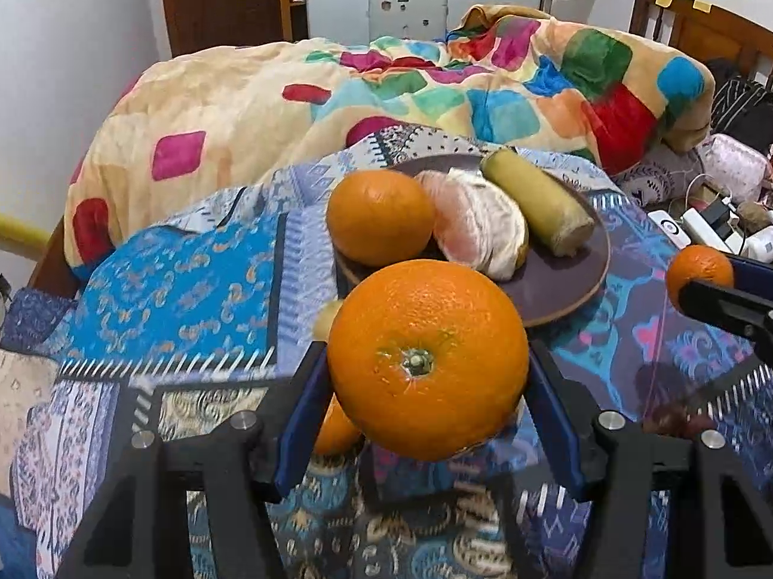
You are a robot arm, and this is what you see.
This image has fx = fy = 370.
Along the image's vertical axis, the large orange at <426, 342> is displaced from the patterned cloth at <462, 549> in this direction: up.
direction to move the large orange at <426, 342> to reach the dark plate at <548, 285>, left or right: right
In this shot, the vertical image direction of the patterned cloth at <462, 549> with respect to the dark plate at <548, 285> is down.
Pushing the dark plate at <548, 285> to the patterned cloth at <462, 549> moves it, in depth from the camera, closer
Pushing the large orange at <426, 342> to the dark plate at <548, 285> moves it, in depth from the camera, farther
